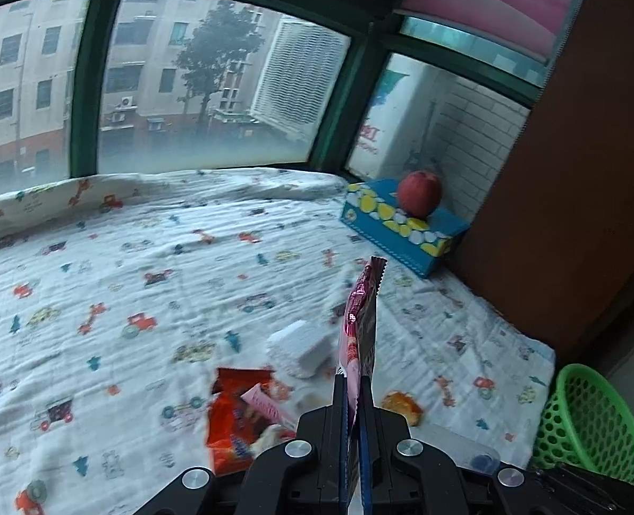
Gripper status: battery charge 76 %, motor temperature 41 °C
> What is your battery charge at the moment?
My battery charge is 76 %.
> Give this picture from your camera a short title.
Gripper holding a pink wrapper
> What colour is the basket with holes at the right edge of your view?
Bright green
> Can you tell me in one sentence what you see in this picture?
My gripper is holding a slim pink packet above a patterned cloth scattered with small items, with a round red fruit on a box by the windows and buildings outside.
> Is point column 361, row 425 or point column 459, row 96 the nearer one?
point column 361, row 425
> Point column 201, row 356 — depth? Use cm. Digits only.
32.6
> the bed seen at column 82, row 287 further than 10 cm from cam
yes
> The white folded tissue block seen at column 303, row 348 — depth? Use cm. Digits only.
34.1
